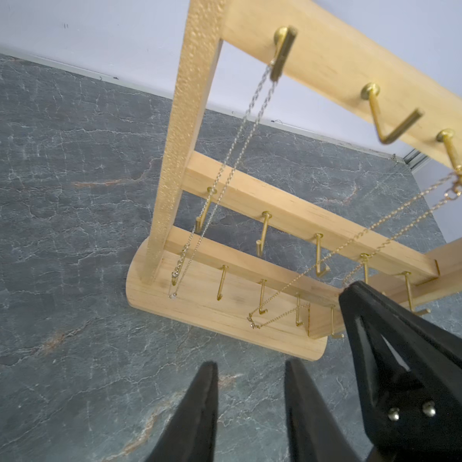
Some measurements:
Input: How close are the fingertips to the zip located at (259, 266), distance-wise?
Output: No zip visible.
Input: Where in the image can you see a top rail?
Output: (325, 70)
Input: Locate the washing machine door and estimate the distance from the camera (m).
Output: Washing machine door not visible.
